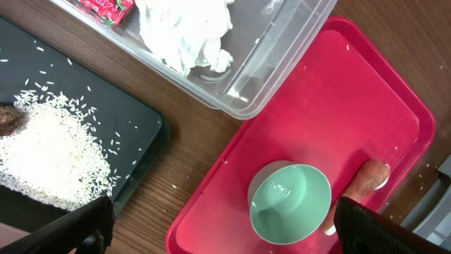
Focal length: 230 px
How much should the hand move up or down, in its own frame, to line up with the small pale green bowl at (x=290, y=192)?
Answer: down by 0.172 m
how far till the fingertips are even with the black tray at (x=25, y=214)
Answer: 0.127 m
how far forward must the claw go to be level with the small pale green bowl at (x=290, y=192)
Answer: 0.201 m
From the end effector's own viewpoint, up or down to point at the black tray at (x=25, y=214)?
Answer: down
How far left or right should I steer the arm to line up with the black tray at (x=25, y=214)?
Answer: left by 0.240 m
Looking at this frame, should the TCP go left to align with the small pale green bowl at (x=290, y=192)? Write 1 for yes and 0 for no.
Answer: 0
